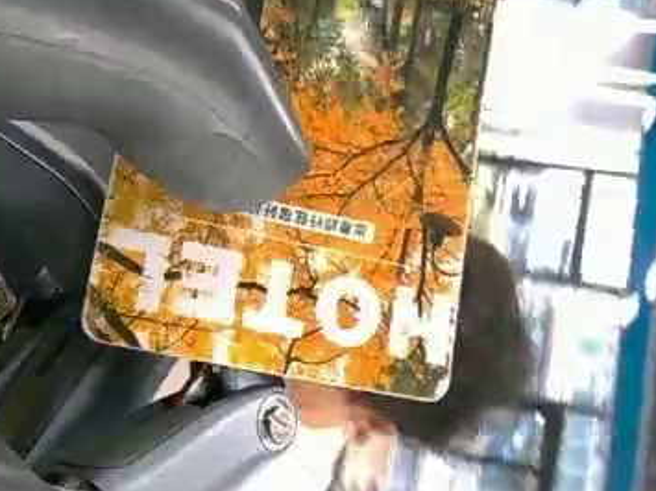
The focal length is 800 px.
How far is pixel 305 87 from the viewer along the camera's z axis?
0.12 meters

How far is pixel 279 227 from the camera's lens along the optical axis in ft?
0.40

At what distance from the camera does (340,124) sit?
125 millimetres

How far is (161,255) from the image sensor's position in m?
0.12

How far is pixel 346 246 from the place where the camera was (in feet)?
0.41

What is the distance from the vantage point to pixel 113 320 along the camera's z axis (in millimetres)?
114

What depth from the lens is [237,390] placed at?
0.437ft

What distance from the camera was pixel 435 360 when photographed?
0.13 m

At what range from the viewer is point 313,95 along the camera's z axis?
124 millimetres
